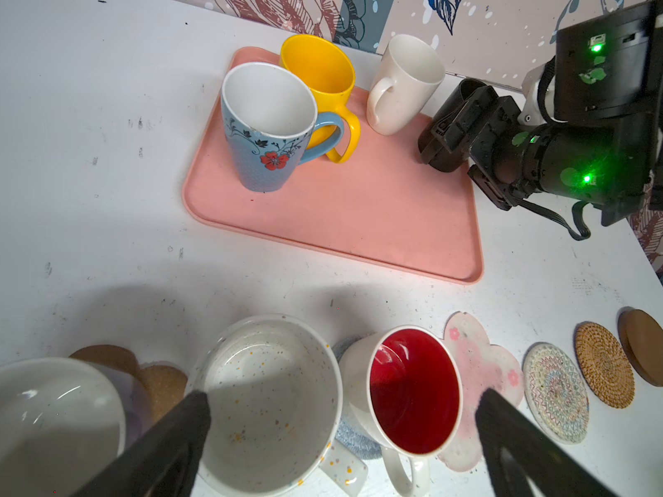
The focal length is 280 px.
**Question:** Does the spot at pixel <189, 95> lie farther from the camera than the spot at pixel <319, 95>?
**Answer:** Yep.

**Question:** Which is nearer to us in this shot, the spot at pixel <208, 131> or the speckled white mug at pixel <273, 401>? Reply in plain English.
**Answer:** When the spot at pixel <208, 131> and the speckled white mug at pixel <273, 401> are compared by distance to the camera, the closer is the speckled white mug at pixel <273, 401>.

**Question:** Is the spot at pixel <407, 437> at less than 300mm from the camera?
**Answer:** Yep.

